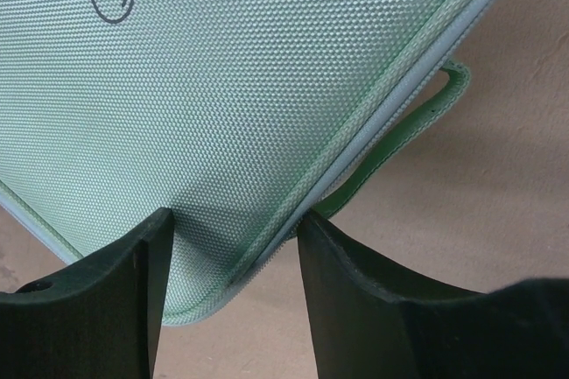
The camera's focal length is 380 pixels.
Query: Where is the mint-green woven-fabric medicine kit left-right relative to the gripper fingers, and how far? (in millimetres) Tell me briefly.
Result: Around 38 mm left.
